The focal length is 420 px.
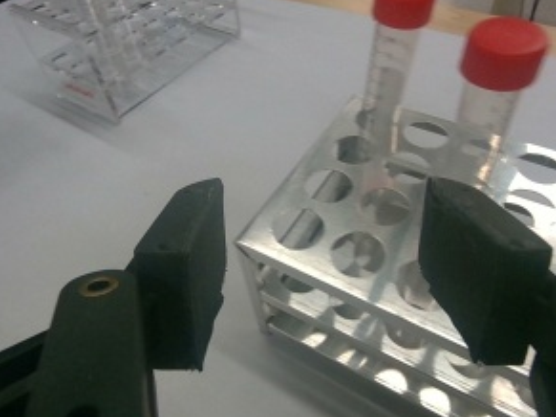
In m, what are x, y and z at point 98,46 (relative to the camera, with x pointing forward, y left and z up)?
(0.284, 0.120, 0.108)

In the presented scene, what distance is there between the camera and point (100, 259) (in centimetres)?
24.0

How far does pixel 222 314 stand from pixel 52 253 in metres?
0.112

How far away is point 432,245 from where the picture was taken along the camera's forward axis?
9.6 cm

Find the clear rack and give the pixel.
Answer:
[127, 43]

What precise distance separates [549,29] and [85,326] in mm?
500

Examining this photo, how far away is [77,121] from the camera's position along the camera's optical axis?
0.329 metres

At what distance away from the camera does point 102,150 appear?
11.99 inches

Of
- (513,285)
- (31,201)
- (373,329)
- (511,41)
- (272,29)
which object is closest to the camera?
(513,285)

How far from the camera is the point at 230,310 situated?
21.2cm

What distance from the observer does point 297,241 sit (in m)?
0.149

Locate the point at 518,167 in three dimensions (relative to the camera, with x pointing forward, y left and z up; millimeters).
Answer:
(164, -97, 17)

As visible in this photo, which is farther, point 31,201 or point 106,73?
point 106,73

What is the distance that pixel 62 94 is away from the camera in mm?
347

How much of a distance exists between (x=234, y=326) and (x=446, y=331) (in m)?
0.113

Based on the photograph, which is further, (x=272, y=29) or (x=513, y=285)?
(x=272, y=29)

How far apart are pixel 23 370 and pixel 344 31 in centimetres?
39.2

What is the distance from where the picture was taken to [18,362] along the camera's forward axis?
0.067 metres
